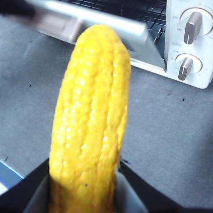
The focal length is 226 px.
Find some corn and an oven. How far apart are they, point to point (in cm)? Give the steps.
Corn: at (92, 101), depth ≈ 10.2 cm
Oven: at (205, 50), depth ≈ 28.0 cm
Gap across the image ≈ 16.5 cm
Depth gap = 28.0 − 10.2 = 17.8 cm
Distance = √(gap across the image² + depth gap²) = √(16.5² + 17.8²) = 24.3 cm
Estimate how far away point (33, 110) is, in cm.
45.6
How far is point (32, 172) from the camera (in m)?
0.108
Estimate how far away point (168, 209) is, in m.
0.077
